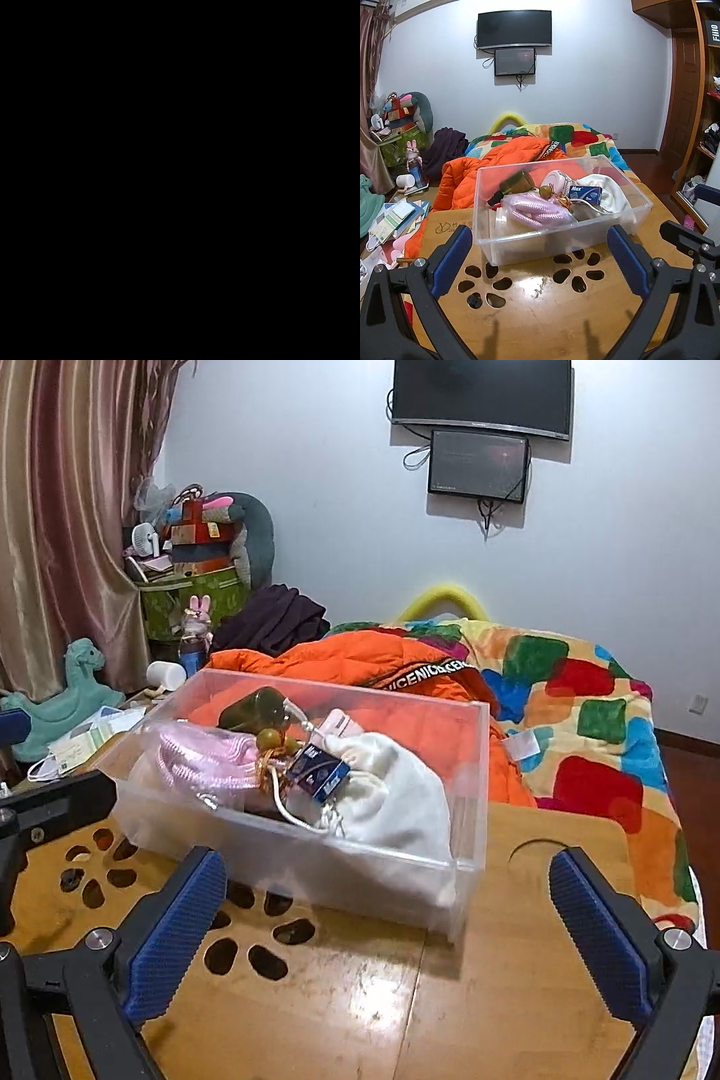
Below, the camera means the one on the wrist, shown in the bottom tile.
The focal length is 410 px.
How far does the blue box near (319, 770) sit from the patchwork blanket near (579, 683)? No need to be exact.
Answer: About 73 centimetres.
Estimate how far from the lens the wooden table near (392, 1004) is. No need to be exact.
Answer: About 19 centimetres.
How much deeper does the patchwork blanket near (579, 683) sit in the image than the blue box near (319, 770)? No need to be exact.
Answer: About 54 centimetres.
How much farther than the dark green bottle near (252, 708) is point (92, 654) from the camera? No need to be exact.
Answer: About 131 centimetres.
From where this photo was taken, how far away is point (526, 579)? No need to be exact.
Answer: About 160 centimetres.
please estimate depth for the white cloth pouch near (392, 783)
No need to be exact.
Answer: About 23 centimetres.
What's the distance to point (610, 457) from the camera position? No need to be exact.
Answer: About 119 centimetres.
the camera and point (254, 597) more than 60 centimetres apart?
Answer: Yep.
